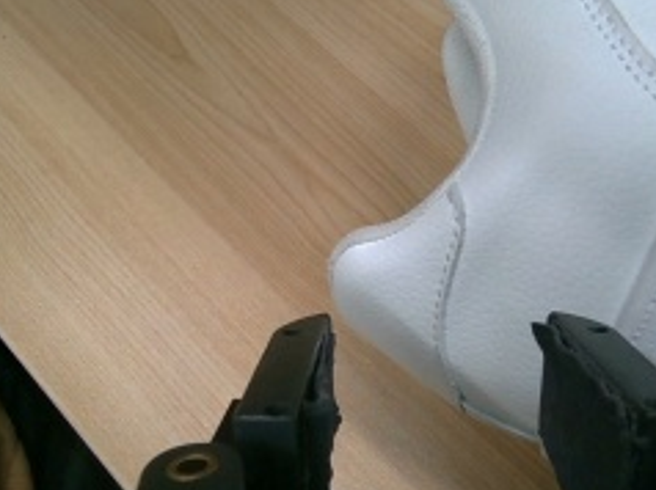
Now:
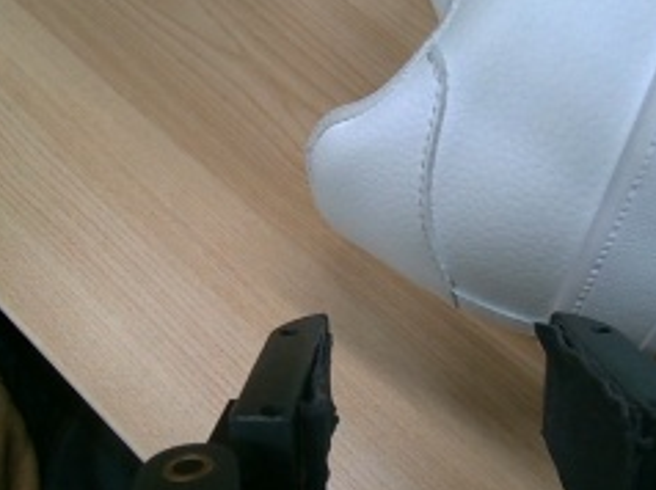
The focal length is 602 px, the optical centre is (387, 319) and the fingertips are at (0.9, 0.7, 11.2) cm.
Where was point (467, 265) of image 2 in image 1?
[476, 385]
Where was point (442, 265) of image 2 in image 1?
[452, 382]
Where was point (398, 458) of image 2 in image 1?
out of view
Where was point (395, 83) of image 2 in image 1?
[415, 216]
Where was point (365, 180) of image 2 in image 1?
[383, 299]
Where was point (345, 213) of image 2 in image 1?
[364, 322]
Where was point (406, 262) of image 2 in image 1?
[419, 372]
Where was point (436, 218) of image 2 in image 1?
[449, 341]
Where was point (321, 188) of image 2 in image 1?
[341, 298]
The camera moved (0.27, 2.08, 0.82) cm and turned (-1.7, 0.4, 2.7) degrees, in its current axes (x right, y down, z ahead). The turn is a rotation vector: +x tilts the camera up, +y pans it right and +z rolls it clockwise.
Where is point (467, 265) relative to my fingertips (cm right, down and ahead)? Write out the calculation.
Match in image 1: (476, 385)
Lens distortion: small
With the camera's turn undone = (476, 385) rotated by (1.7, -0.4, -2.7) degrees = (474, 363)
Shift in y = 363 − 265 = 98 px
Pixels from centre = 363 − 319 = 44 px
Depth = (focal length × move down − pixels from centre × move ahead) / shift = (602 × 2.08 − 44 × 0.82) / 98 = (1252.16 − 36.08) / 98 = 1216.08 / 98 = 12.4 cm
Right of the camera = (x − centre x) × depth / focal length = (467 − 387) × 12.4 / 602 = 1.6 cm
Down from the camera = (y − centre y) × depth / focal length = (265 − 319) × 12.4 / 602 = -1.1 cm
From the fingertips = (right, down, depth) − fingertips = (1.6, -1.1, 12.4) − (0.9, 0.7, 11.2) = (0.7, -1.8, 1.2) cm
Would closing now pinch that exact spot? no
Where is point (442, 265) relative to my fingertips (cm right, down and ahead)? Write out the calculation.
Match in image 1: (452, 382)
Lens distortion: small
With the camera's turn undone = (452, 382) rotated by (1.7, -0.4, -2.7) degrees = (450, 361)
Shift in y = 361 − 265 = 96 px
Pixels from centre = 361 − 319 = 42 px
Depth = (focal length × move down − pixels from centre × move ahead) / shift = (602 × 2.08 − 42 × 0.82) / 96 = (1252.16 − 34.44) / 96 = 1217.72 / 96 = 12.7 cm
Right of the camera = (x − centre x) × depth / focal length = (442 − 387) × 12.7 / 602 = 1.2 cm
Down from the camera = (y − centre y) × depth / focal length = (265 − 319) × 12.7 / 602 = -1.1 cm
From the fingertips = (right, down, depth) − fingertips = (1.2, -1.1, 12.7) − (0.9, 0.7, 11.2) = (0.3, -1.8, 1.5) cm
Would closing now pinch that exact spot? no
